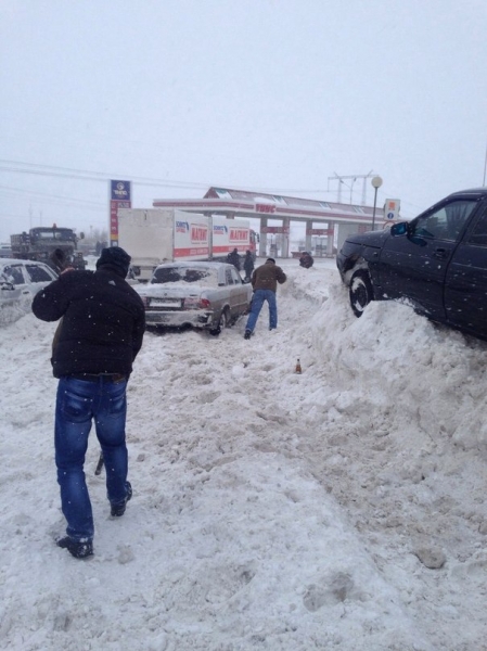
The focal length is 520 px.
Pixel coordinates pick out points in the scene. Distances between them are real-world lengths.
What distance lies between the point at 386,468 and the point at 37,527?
2.75 m

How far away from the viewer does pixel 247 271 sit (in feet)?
82.0

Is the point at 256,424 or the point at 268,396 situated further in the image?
the point at 268,396

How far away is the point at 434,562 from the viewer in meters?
3.33

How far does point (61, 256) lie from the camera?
3775 mm

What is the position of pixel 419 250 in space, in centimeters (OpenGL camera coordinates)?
(187, 80, -557)

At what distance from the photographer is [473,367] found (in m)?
4.70

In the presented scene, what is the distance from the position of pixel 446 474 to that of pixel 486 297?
1533 millimetres

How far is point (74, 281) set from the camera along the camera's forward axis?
3.40m

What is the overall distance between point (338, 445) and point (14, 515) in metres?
2.78

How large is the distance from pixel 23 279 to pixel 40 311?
7.77 meters

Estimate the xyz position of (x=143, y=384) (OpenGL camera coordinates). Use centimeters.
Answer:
(-128, -76, -673)

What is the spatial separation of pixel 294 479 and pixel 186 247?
19349 millimetres

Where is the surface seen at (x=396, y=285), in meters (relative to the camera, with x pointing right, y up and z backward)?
(1.74, 0.45, -5.95)

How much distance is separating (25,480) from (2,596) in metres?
1.43

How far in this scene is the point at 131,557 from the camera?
328 centimetres

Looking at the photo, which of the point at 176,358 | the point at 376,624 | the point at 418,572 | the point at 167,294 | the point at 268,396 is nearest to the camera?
the point at 376,624

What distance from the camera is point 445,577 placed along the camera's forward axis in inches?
127

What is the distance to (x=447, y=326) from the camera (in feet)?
17.1

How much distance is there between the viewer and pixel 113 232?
21734 mm

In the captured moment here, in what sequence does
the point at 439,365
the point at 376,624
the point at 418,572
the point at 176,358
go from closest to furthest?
the point at 376,624
the point at 418,572
the point at 439,365
the point at 176,358

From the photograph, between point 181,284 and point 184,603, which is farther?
point 181,284

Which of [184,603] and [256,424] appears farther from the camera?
[256,424]
